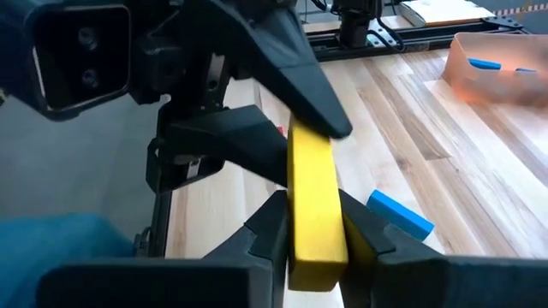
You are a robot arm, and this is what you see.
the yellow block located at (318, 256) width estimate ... 1.6 cm.
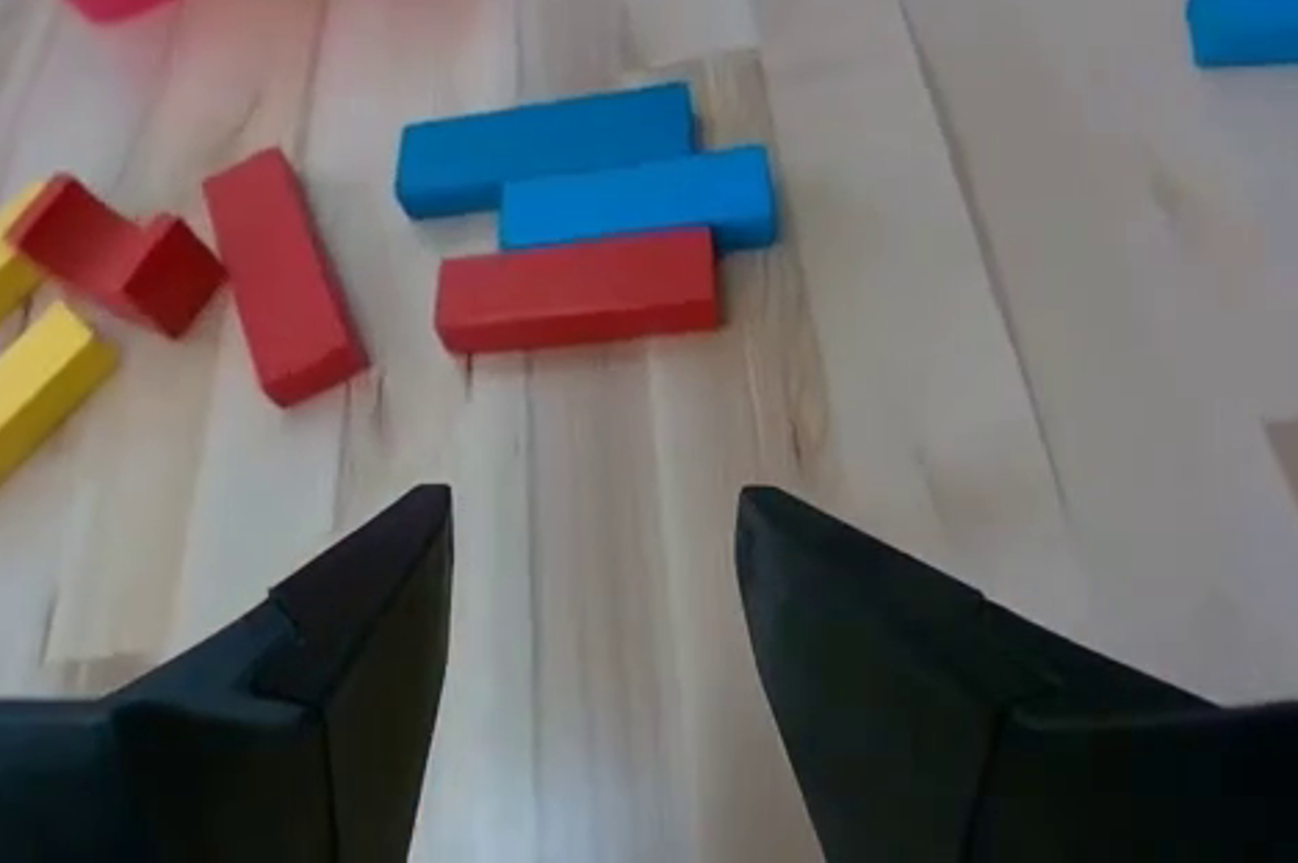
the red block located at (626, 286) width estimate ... 2.6 cm.
